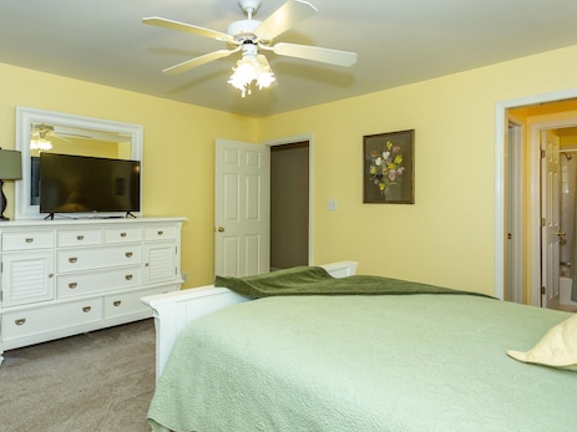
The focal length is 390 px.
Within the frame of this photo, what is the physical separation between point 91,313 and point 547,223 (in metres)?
4.60

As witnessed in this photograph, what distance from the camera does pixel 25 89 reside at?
3.15 meters

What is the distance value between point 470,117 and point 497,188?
635mm

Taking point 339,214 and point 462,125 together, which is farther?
point 339,214

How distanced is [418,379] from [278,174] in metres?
5.72

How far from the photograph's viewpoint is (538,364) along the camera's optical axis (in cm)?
124

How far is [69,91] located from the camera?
3.39 m

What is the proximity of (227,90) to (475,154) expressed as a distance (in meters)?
2.33

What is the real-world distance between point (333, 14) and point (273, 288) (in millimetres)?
1622

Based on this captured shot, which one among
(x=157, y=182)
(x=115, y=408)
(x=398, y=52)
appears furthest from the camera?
(x=157, y=182)

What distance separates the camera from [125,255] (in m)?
3.40

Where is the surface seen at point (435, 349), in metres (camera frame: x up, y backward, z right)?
(-0.46, -1.37, 0.51)

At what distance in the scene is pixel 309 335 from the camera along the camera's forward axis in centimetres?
148

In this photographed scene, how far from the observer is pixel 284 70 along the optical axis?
3214 millimetres

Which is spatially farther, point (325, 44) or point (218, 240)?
point (218, 240)

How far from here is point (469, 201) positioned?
10.8ft

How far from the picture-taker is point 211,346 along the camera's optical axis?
1533mm

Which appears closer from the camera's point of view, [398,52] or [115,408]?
[115,408]

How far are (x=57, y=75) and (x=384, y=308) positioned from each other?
3.33 m

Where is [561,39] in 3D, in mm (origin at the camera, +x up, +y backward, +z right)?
(1196, -2638, 1836)

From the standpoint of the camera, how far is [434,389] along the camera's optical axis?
1.09 metres

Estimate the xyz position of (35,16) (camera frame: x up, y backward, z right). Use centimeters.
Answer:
(121, -224, -153)

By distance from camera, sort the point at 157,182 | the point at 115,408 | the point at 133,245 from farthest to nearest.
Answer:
the point at 157,182
the point at 133,245
the point at 115,408
